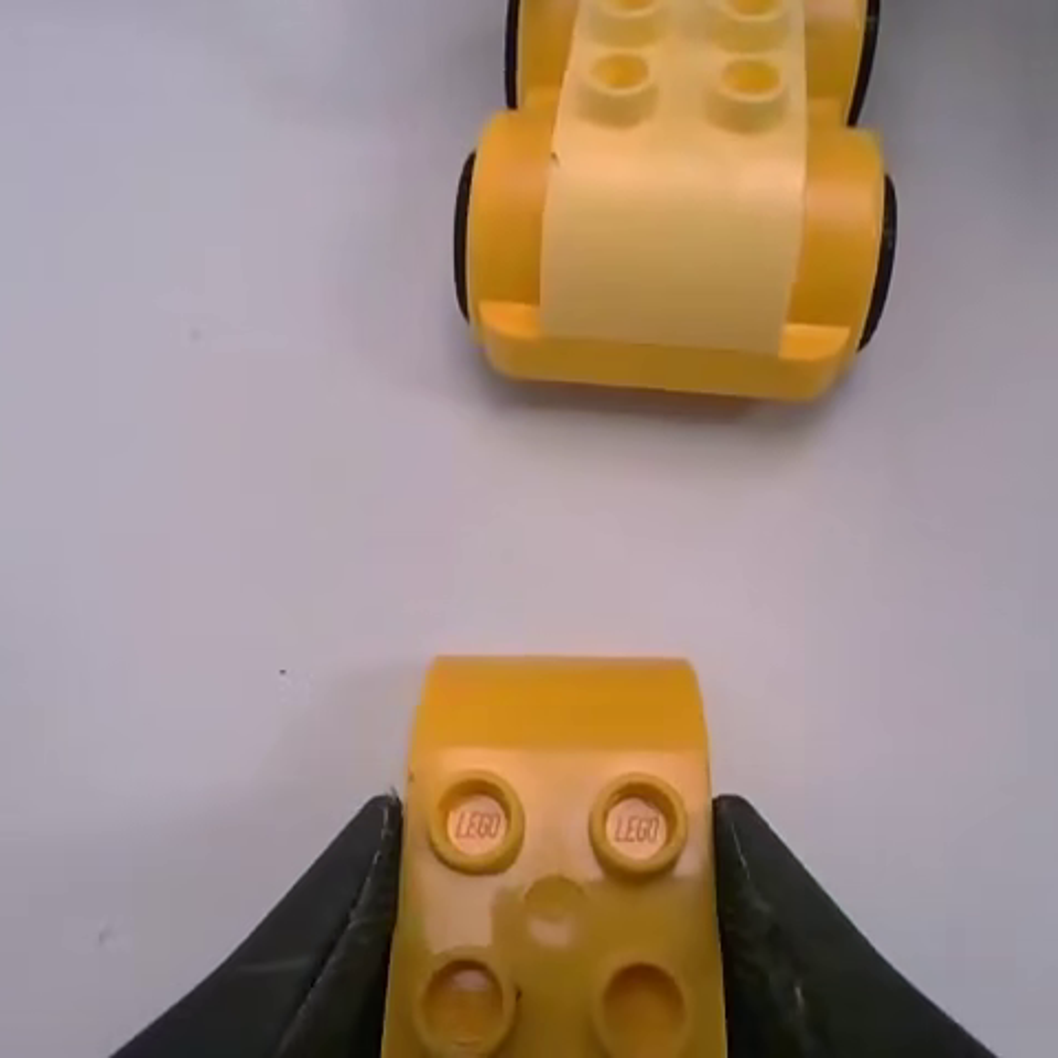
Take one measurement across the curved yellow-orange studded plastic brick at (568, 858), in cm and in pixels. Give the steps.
Actual size: about 3.0 cm
Edge pixels: (404, 858), (710, 858)
Size in pixels = 710 - 404 = 306 px
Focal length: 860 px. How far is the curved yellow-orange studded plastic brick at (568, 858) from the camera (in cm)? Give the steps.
Distance = focal length * actual size / size in pixels = 860 * 3.0 / 306 = 8.4 cm
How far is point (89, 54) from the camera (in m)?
0.185
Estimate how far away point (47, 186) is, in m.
0.165
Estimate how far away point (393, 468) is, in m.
0.132
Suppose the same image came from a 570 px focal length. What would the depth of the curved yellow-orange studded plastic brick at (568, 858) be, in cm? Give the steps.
Distance = focal length * actual size / size in pixels = 570 * 3.0 / 306 = 5.6 cm
